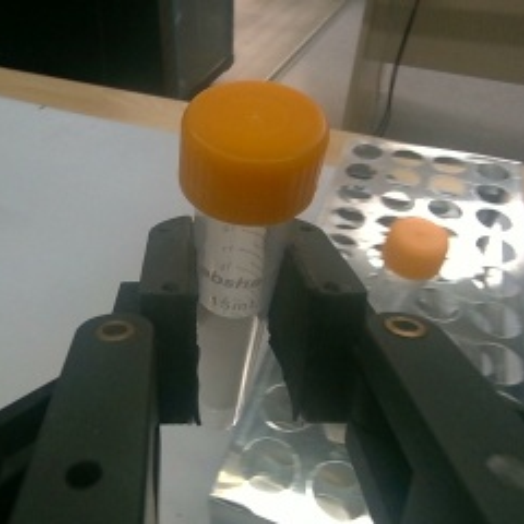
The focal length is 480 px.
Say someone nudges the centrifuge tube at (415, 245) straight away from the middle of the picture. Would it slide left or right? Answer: right
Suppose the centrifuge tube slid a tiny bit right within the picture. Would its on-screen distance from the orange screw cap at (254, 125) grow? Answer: yes
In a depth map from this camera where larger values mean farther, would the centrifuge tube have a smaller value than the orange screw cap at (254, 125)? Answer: no
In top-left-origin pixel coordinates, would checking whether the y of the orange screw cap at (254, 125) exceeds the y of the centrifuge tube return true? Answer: no
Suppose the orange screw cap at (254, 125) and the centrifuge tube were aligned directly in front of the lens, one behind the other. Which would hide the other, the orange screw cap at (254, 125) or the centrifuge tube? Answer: the orange screw cap
